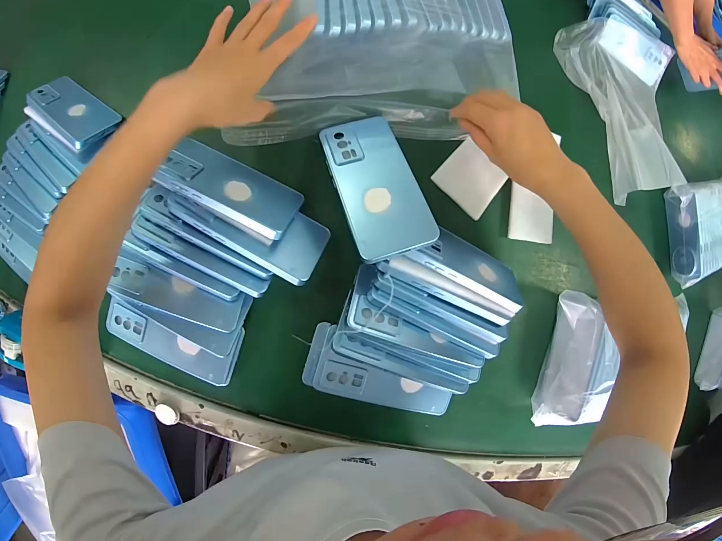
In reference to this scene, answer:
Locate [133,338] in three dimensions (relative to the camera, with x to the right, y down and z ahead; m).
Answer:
(-0.262, 0.078, 0.338)

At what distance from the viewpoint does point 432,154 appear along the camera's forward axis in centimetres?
38.5

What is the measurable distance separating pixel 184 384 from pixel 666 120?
3.018 ft

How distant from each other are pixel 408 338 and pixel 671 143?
2.181ft

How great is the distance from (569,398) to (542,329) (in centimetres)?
10.6

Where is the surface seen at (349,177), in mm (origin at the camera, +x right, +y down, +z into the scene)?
(-13, -92, 344)

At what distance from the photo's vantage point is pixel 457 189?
38.1cm

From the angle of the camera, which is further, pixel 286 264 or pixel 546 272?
pixel 546 272

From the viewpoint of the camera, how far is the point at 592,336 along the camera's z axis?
0.363 metres

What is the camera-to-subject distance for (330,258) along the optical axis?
38.1 cm

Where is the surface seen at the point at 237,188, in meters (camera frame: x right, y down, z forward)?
(-0.123, -0.080, 0.327)

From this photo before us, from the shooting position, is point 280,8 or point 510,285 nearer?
point 280,8

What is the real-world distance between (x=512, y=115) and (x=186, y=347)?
41.1 centimetres

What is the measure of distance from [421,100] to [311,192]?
0.172 metres

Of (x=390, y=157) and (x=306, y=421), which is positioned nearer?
(x=390, y=157)

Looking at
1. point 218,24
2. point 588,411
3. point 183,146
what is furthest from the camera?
point 588,411

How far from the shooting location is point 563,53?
0.404m

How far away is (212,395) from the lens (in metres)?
0.376

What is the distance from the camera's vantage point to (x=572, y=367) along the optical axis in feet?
1.286

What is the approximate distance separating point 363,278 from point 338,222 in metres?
0.066

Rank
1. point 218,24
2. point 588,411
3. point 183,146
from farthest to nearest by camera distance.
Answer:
point 588,411, point 183,146, point 218,24

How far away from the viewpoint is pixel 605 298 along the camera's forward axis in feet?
0.910

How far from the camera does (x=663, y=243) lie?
18.58 inches
